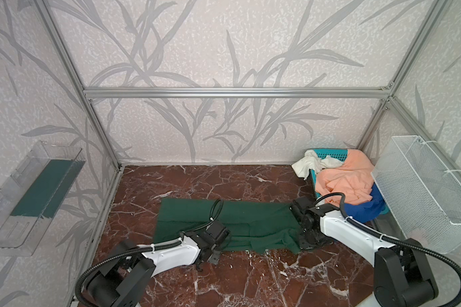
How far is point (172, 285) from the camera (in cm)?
86.3
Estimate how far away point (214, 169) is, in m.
1.232
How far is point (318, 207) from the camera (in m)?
0.676
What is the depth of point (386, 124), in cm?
103.1
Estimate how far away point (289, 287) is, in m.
0.858
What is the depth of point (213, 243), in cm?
72.4
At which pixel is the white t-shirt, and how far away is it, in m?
(310, 163), 1.094 m
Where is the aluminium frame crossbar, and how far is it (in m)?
(364, 93), 0.971 m
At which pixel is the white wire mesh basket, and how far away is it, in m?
(437, 208), 0.640 m
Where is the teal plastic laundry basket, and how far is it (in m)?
(342, 154), 1.167 m
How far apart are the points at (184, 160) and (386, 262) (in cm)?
100.1
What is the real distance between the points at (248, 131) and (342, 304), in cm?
78.0
